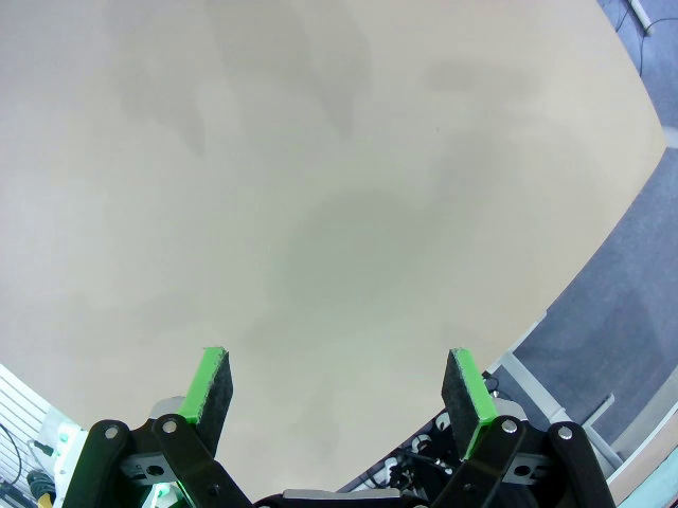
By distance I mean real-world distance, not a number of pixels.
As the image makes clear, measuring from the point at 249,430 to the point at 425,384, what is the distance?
0.157 meters

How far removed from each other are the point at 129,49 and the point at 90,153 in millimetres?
74

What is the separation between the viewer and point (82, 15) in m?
0.176

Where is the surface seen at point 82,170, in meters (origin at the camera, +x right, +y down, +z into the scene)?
(-0.176, -0.063, 0.213)

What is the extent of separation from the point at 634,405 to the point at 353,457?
2500mm

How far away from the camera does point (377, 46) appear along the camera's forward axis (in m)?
0.220

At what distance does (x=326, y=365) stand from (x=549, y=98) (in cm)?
27.5

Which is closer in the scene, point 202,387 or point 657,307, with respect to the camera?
point 202,387

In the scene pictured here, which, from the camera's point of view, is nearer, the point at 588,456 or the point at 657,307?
the point at 588,456

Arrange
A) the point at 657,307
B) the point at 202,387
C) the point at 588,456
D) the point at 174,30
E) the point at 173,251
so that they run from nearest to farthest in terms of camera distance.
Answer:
the point at 588,456 → the point at 202,387 → the point at 174,30 → the point at 173,251 → the point at 657,307

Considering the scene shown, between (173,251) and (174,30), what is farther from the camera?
(173,251)

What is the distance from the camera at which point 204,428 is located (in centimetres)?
9.4

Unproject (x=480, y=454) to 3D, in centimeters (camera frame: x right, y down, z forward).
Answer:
(3.2, 4.4, 7.7)

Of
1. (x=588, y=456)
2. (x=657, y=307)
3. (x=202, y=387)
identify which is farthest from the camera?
(x=657, y=307)

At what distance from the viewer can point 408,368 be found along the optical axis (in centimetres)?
30.6

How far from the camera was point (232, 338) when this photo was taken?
27.1 cm

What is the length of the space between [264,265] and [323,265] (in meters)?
0.041

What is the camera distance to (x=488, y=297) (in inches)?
11.67

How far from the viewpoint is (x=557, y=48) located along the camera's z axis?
235mm

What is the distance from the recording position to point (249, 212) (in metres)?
0.244

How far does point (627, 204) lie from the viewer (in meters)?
0.293

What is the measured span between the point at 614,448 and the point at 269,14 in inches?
118.74

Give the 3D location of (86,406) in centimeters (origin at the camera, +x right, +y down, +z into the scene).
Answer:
(-22.6, 12.7, 27.1)
